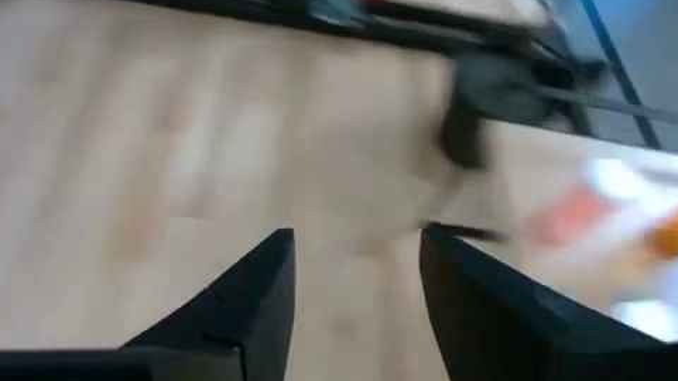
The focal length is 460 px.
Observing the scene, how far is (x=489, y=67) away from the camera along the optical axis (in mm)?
459

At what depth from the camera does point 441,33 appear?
586 millimetres

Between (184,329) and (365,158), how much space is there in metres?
0.43

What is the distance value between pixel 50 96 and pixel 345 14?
1.137 ft

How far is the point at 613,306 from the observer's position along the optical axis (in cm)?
27.6

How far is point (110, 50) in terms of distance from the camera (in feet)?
1.62

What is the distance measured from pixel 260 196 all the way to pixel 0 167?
9.22 inches

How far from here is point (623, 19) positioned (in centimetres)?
228.6

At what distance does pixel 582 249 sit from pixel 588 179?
0.204 feet

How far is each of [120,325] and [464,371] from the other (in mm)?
336

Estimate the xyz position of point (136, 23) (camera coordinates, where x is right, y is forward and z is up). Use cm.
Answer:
(-23.8, 52.1, 19.7)

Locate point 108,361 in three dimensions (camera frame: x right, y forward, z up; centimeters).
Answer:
(-1.7, 3.4, -1.3)

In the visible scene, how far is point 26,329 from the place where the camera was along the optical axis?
33.9cm

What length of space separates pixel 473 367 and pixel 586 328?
0.02 meters

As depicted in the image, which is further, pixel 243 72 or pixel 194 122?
pixel 243 72

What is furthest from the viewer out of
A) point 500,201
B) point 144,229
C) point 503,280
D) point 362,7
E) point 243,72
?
point 362,7

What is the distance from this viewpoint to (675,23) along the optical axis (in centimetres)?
235.5

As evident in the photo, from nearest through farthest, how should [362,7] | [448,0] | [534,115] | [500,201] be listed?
1. [500,201]
2. [534,115]
3. [362,7]
4. [448,0]

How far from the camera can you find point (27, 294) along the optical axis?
35.1 centimetres

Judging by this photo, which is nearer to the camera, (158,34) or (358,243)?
(358,243)

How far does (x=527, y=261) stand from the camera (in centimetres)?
28.1

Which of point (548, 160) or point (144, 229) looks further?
point (144, 229)

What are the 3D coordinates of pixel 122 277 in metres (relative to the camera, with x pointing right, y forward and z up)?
(-0.178, 0.372, -0.071)
